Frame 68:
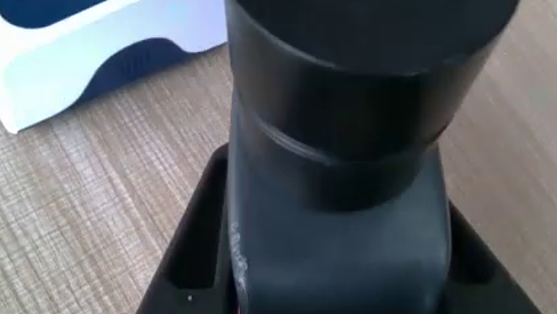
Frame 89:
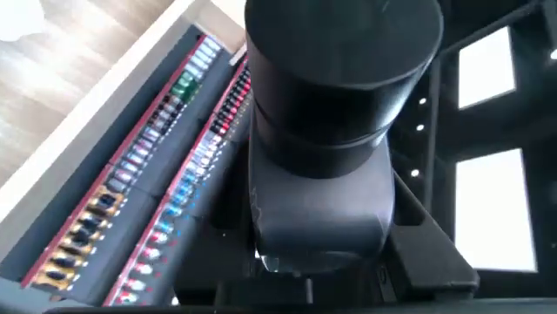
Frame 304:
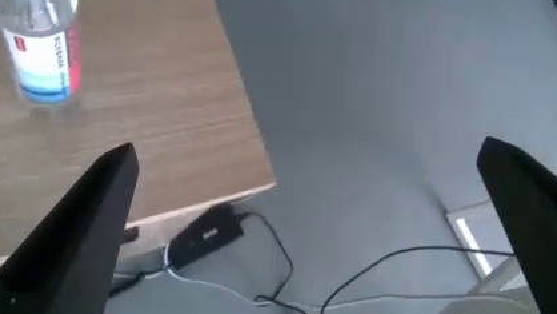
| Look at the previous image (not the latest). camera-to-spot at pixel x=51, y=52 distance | 499 mm. |
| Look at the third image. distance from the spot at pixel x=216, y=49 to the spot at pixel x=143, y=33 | 83 mm. |
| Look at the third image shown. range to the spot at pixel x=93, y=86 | 441 mm. |
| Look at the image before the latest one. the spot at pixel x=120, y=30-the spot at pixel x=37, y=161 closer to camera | The spot at pixel x=37, y=161. |
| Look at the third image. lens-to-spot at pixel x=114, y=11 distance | 473 mm. |
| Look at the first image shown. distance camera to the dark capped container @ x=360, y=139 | 55 mm. |
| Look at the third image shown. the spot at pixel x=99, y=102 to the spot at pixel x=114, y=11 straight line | 109 mm. |
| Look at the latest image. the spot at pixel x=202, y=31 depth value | 509 mm. |
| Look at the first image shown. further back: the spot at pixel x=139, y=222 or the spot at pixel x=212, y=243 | The spot at pixel x=139, y=222. |
